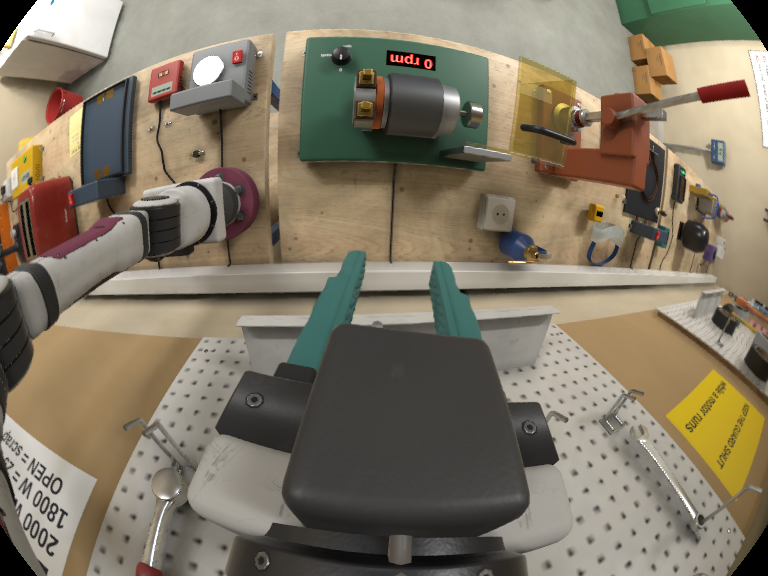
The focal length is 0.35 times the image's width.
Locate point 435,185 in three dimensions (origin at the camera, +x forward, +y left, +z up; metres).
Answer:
(0.613, -0.124, 0.246)

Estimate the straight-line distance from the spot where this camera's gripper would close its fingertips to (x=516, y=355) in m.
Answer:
0.272

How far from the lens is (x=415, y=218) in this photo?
0.640 meters

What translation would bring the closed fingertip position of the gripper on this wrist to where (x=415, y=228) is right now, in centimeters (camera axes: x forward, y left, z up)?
(48.2, -6.8, 13.3)

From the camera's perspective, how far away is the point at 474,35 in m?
1.092

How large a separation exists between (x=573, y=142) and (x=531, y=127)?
6.4cm

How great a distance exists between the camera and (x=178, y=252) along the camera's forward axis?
406mm

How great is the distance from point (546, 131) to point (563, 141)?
3.3 cm

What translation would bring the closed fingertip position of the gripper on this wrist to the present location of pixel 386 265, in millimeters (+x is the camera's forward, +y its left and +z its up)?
(476, 3, 41)

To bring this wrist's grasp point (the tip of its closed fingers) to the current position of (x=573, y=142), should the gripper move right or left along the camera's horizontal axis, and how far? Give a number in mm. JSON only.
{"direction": "right", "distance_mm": 227}

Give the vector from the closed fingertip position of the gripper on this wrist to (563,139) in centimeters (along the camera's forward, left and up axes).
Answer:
(7.7, -20.9, 16.8)

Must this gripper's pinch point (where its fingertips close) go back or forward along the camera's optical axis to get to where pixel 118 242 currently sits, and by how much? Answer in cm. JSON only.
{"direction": "forward", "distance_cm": 2.0}

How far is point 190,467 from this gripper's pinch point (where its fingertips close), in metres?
0.273

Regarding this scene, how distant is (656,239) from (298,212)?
3.949 ft

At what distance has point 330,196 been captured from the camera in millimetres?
593

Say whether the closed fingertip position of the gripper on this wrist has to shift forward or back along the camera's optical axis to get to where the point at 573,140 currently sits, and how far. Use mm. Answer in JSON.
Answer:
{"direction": "forward", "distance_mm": 78}

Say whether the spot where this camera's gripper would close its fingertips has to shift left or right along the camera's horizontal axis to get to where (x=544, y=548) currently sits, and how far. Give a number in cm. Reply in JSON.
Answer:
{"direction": "right", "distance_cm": 12.4}

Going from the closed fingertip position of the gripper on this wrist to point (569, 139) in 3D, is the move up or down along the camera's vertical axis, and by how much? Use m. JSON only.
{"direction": "up", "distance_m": 0.170}

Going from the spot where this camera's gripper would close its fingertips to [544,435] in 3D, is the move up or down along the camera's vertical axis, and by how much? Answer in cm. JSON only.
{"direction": "down", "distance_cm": 4.9}

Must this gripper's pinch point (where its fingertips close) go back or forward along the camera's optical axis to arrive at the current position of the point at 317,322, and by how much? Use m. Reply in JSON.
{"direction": "back", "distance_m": 0.068}
